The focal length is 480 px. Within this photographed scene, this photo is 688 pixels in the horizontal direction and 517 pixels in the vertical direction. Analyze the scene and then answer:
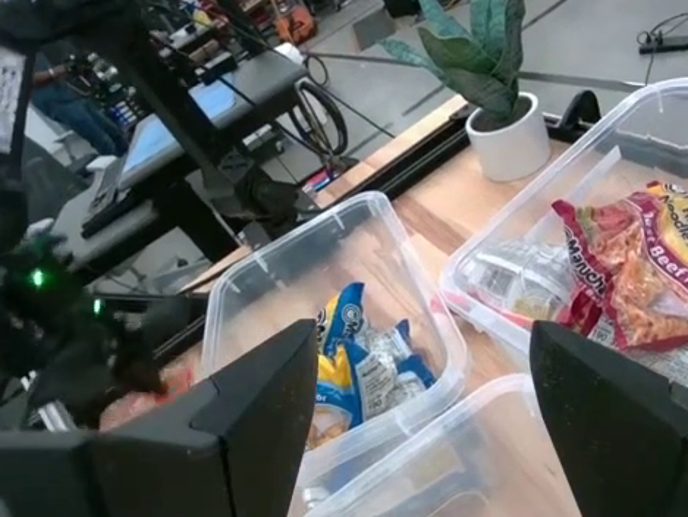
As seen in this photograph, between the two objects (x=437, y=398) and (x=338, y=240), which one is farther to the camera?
(x=338, y=240)

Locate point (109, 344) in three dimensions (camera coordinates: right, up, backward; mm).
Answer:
(-236, -87, -499)

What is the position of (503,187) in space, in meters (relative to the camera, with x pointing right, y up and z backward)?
(0.218, 0.097, -0.626)

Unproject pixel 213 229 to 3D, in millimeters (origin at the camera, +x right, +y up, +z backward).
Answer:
(-307, 68, -1156)

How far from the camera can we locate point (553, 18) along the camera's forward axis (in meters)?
3.26

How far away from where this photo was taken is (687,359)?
11.77 inches

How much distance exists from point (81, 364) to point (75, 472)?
0.51 metres

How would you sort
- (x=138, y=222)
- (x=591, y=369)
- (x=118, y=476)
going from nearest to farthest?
(x=118, y=476)
(x=591, y=369)
(x=138, y=222)

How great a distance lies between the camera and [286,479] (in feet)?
0.27

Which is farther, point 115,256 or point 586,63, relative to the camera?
point 586,63

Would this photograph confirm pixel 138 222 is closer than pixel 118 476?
No

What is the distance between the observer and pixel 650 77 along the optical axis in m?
2.16

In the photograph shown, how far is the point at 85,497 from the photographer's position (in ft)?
0.12

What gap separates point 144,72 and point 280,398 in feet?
1.80

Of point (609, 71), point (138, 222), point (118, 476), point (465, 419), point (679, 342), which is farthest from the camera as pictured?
point (609, 71)

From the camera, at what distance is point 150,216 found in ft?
3.72

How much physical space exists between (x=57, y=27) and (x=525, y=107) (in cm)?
52.4

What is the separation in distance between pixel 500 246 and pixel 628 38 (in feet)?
9.58

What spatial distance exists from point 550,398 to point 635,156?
37.4 cm

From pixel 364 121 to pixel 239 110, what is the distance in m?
2.66

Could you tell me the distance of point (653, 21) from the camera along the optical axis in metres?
2.55

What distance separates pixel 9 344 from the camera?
1.493ft

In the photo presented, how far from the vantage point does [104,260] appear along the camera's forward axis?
3.708 feet
